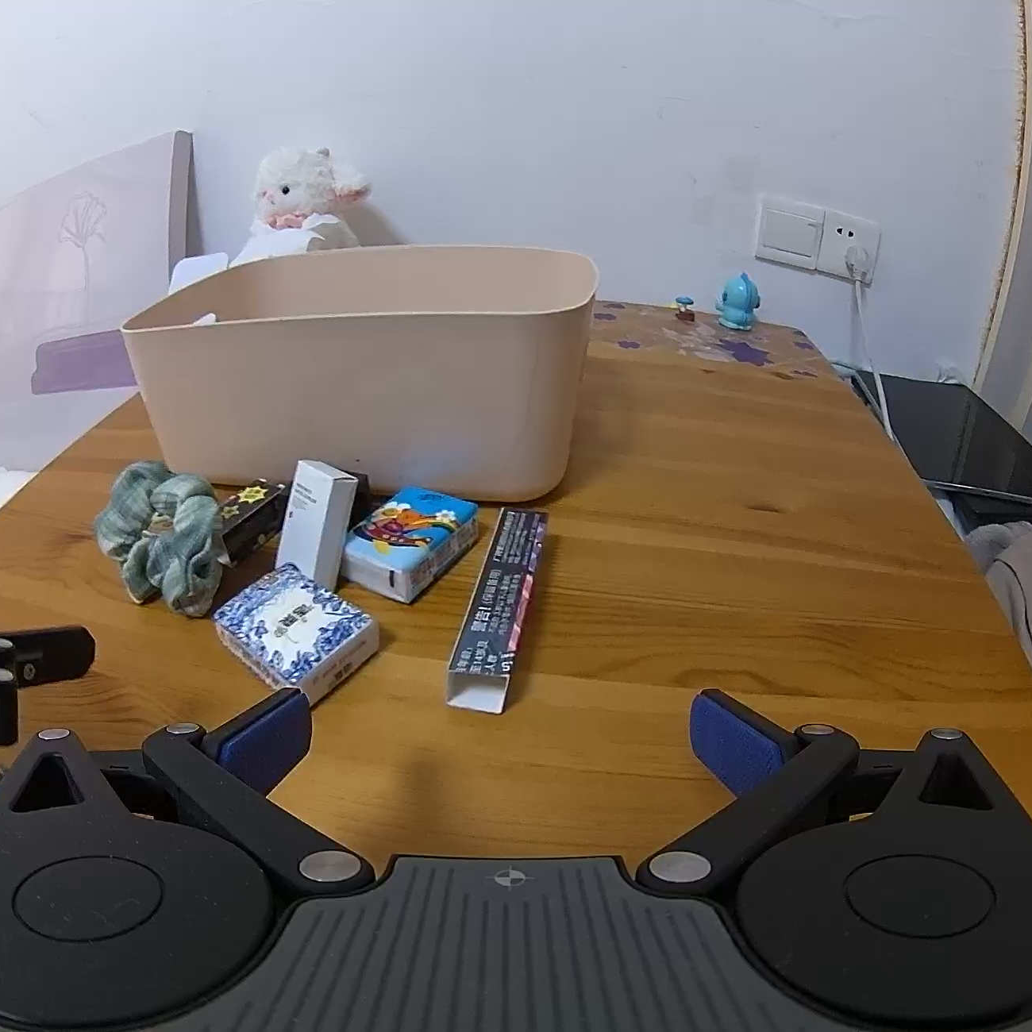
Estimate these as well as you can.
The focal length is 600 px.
Operator: Given that the long dark carton at pixel (502, 604) won't move, must the blue-and-white patterned box at pixel (297, 625) go left or right to reach it?
(a) left
(b) right
Robot: b
Operator: Is the width of the long dark carton at pixel (502, 604) smaller than 6 cm?
(a) No
(b) Yes
Robot: b
